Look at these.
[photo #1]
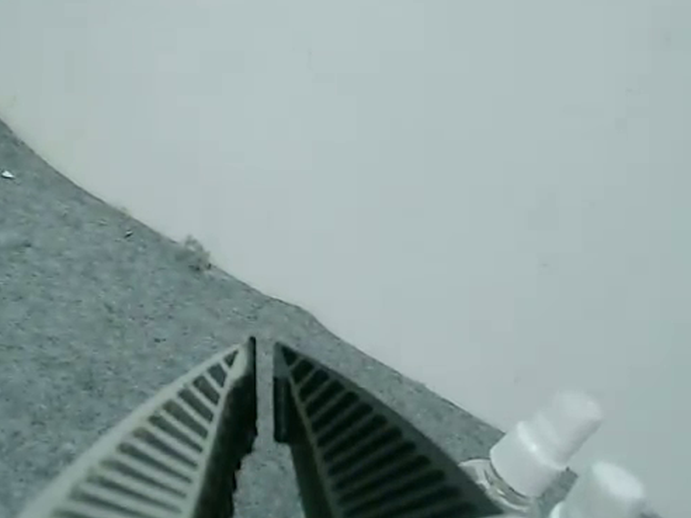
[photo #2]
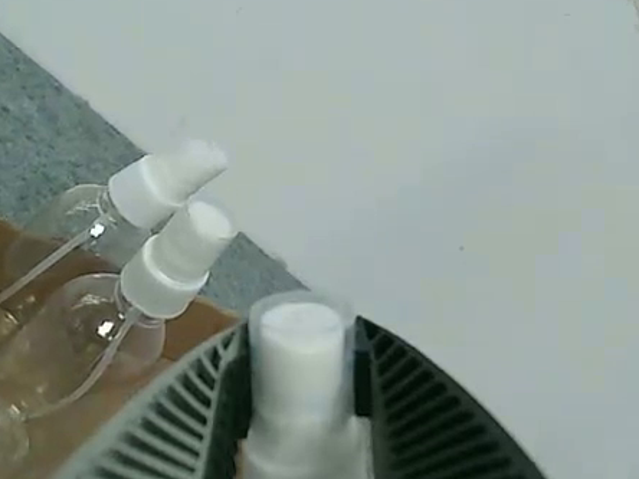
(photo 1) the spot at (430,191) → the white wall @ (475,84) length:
7.9 cm
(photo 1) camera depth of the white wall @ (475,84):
42.7 cm
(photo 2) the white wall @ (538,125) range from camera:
52.2 cm
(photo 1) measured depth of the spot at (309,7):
43.3 cm
